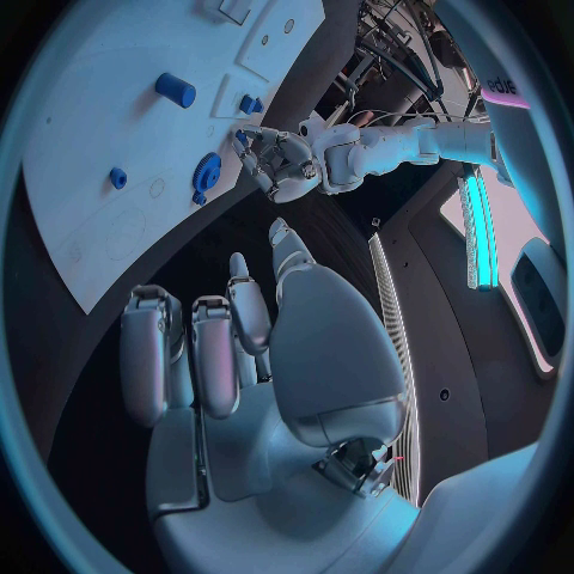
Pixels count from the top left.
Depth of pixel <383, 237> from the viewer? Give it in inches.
approx. 110.4 inches
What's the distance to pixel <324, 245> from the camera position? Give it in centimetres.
approx. 157.8 centimetres
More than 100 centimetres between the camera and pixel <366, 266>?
yes
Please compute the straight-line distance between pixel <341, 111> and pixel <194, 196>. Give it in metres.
approx. 1.654 metres
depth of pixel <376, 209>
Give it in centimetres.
approx. 276.5 centimetres
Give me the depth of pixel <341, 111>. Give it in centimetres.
approx. 112.2 centimetres
